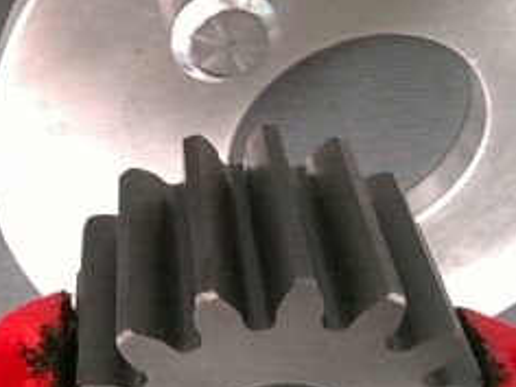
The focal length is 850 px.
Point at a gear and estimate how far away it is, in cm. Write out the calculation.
Pixel: (276, 348)
Edge pixels: (80, 331), (465, 341)
Apparent span = √((465 - 80)² + (341 - 331)²) = 385 px
Physical span ≈ 3.7 cm
Depth = focal length · physical span / apparent span = 850 · 3.7 / 385 = 8.2 cm
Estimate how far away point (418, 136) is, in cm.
16.7
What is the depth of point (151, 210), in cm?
9.0
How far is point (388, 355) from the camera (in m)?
0.08
